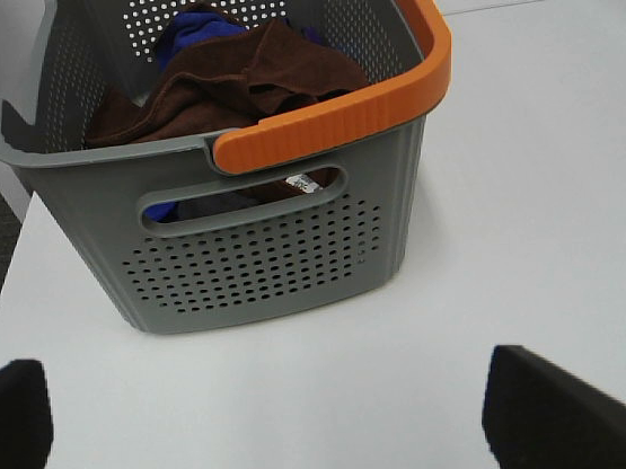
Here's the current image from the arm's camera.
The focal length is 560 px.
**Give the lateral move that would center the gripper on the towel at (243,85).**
left: 1.1 centimeters

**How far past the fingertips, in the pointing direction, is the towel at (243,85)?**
about 35.8 centimeters

